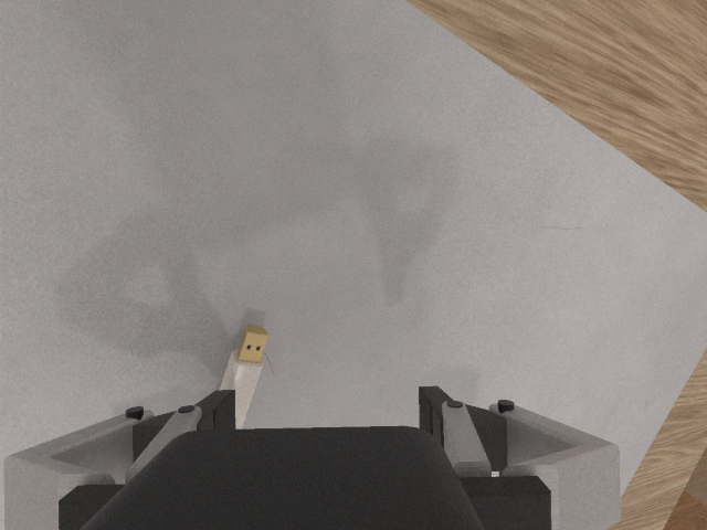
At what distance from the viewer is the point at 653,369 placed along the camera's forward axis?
0.277 meters

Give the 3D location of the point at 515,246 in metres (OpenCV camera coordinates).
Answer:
(0.082, -0.009, 0.183)

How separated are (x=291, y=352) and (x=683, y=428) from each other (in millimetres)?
394

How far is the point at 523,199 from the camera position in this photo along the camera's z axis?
17.5cm

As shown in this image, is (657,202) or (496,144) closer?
(496,144)

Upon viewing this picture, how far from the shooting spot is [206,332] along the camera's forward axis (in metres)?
0.136

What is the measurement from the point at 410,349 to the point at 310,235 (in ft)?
0.257

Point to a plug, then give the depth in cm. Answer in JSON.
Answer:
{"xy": [245, 370], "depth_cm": 13.4}

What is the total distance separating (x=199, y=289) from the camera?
130 mm

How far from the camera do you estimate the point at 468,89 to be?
14.7 cm

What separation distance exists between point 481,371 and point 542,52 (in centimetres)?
15.8

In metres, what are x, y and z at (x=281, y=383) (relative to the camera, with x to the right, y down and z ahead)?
(-0.031, 0.051, 0.155)

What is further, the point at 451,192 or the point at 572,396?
the point at 572,396

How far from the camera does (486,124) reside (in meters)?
0.155

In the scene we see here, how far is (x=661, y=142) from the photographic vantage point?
0.662ft

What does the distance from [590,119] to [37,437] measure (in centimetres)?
26.5

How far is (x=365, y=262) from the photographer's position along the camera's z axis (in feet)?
0.501

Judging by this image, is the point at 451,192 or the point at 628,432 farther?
the point at 628,432
